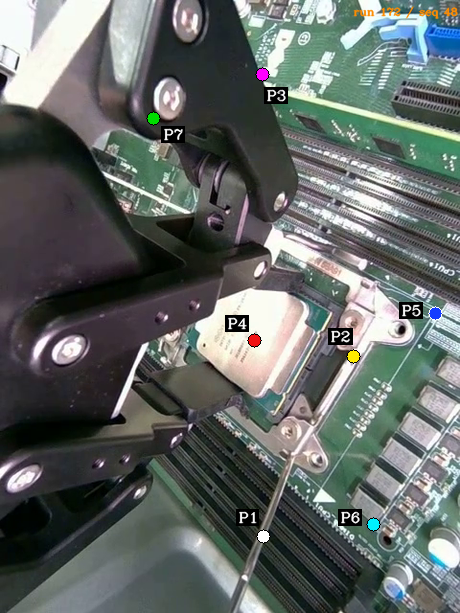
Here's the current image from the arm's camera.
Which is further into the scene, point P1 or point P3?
point P3
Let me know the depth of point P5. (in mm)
118
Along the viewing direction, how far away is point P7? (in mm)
60
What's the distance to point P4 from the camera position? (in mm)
147
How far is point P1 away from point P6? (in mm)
46
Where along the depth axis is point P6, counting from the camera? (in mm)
127
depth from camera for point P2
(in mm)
129
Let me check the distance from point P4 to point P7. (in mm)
99
